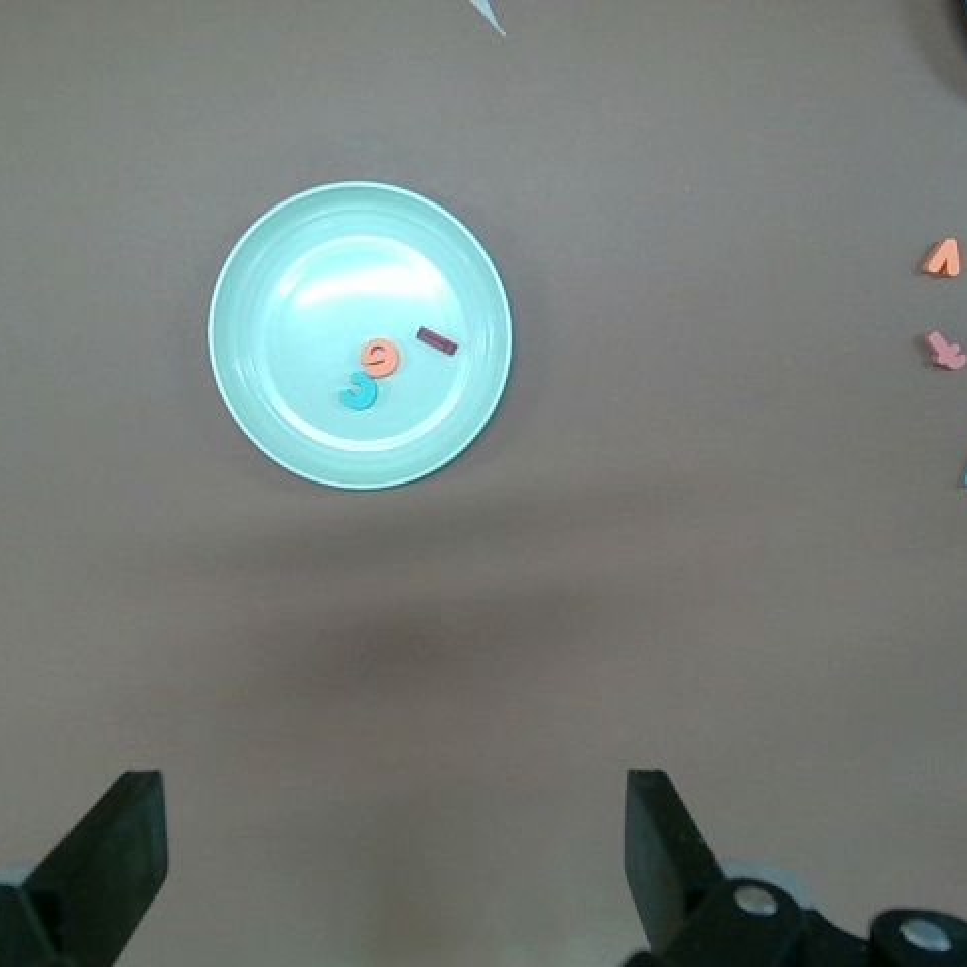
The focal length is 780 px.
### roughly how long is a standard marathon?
A marathon is about 42.2 km long.

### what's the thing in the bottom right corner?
part of a black gripper

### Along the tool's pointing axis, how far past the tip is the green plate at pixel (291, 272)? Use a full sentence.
The fingertips would draw even with the green plate at pixel (291, 272) after a forward move of 0.367 m.

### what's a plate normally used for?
serving or holding food

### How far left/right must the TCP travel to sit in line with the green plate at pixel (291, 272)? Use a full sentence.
The off-center distance of the green plate at pixel (291, 272) from the gripper centerline is 0.093 m to the left.

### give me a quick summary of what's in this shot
A mint-coloured round plate holding three small coloured pieces sits on a plain grey-brown surface, with a few more small pieces at the right and dark gripper fingers at the bottom.

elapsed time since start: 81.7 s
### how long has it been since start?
It has been 81.7 s since start.

